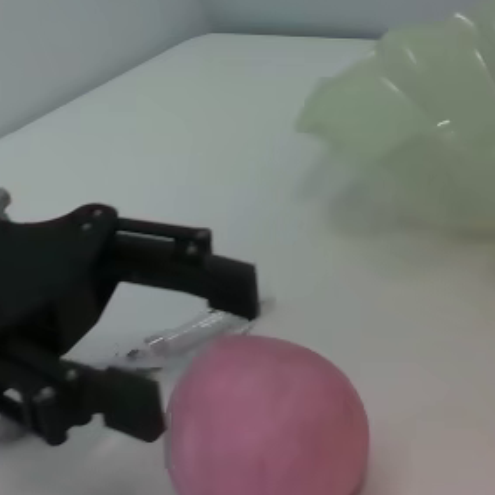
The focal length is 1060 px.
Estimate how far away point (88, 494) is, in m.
0.400
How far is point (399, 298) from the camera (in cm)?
44.9
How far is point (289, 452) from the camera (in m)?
0.319
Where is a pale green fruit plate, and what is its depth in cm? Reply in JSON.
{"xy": [487, 107], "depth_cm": 57.6}
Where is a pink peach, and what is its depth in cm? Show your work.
Location: (264, 432)
Opposite edges: (167, 429), (368, 429)
Size in pixels = 368 − 167 = 201 px
Physical size ≈ 6.4 cm
Distance from the camera = focal length × physical size / size in pixels = 1060 × 6.4 / 201 = 33.8 cm
